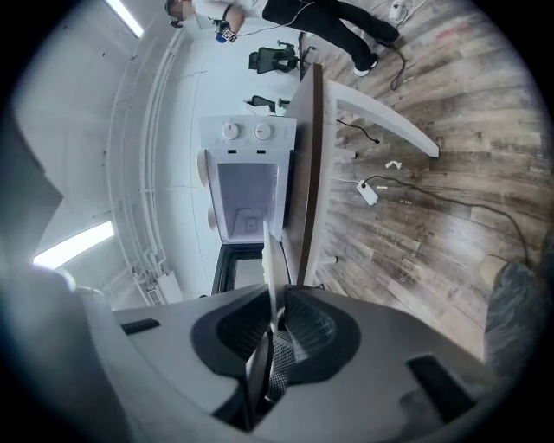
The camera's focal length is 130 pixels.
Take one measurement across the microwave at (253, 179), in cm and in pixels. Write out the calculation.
Real span ≈ 25.4 cm
Edge pixels: (200, 178), (288, 180)
Span in pixels = sqrt((288 - 200)^2 + (180 - 178)^2) = 88 px
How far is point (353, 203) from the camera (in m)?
1.084
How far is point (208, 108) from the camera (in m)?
1.779
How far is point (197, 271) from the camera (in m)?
2.594
